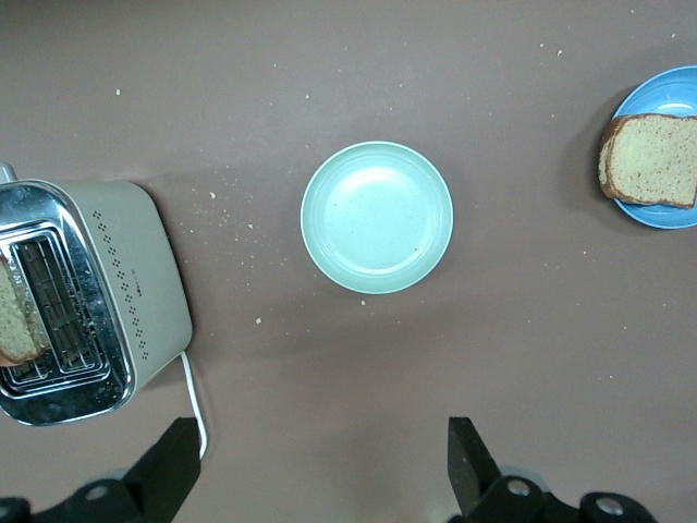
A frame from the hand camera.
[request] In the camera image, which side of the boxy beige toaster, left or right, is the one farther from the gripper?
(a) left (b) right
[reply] (a) left
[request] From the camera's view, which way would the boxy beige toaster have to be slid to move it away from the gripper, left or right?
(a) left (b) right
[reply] (a) left
